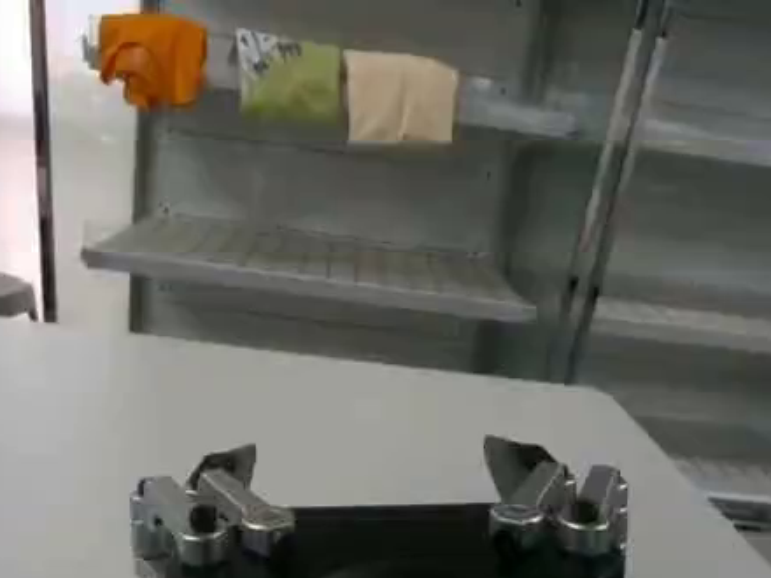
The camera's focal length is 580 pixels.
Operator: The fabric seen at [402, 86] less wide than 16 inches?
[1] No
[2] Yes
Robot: [2]
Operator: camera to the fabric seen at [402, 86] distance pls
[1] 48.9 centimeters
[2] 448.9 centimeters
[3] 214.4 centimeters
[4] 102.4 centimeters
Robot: [4]
